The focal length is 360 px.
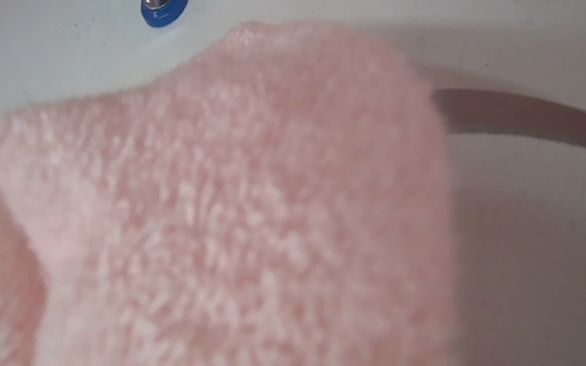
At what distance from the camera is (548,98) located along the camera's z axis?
7.20 inches

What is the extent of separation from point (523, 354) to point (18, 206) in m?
0.172

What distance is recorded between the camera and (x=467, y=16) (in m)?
0.204

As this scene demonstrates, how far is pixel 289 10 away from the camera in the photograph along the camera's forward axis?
0.760 feet

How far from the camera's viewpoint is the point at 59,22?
0.959ft

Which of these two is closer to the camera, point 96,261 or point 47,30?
point 96,261

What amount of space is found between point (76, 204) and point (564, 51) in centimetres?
20.8

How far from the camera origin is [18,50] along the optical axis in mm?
297

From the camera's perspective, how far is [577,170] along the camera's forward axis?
17.1cm

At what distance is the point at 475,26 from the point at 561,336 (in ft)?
0.427

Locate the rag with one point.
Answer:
[183,258]

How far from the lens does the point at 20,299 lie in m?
0.043

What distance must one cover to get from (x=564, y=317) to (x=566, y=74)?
0.093 meters

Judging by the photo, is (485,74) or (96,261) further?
(485,74)

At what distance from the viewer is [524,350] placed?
0.152 meters

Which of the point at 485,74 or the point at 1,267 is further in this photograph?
the point at 485,74

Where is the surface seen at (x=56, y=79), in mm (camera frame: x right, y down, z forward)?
(-195, -81, 268)

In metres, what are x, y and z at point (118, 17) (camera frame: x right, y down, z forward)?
(-0.139, -0.123, 0.272)
